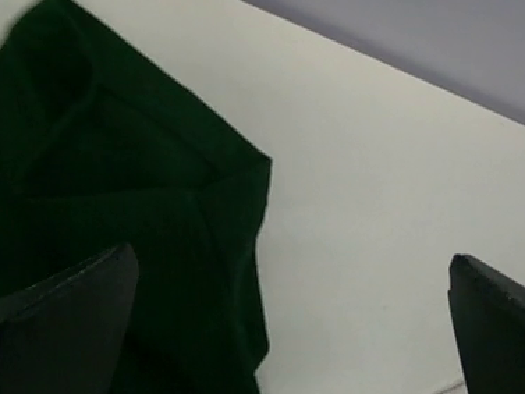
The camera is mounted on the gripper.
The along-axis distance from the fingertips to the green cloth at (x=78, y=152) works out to 8.0 centimetres.
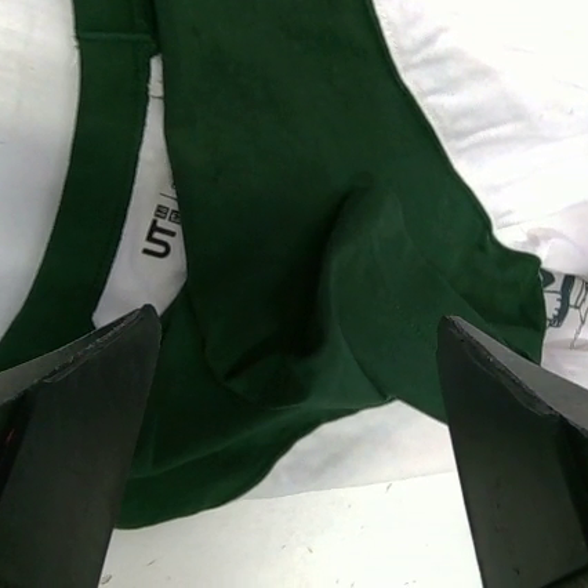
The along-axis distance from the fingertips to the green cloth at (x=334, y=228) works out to 8.0 centimetres.
